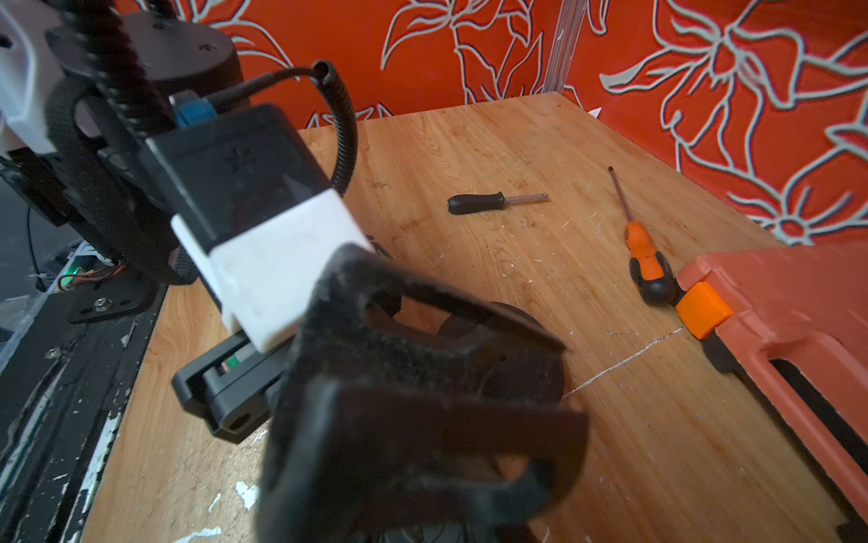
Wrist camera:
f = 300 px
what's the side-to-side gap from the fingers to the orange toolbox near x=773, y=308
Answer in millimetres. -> 273 mm right.
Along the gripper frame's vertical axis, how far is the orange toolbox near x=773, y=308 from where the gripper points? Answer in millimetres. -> 47 mm down.
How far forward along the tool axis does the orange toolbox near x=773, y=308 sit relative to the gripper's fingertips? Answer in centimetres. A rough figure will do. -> 14 cm.
